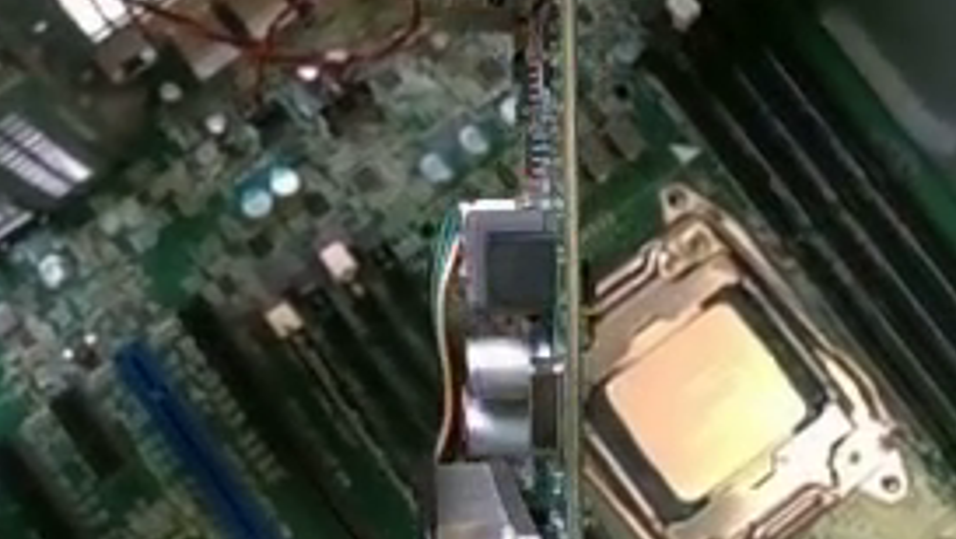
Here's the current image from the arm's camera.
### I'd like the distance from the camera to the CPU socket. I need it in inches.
approx. 14.2 in

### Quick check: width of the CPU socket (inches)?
approx. 2.9 in

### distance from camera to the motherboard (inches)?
approx. 14.3 in

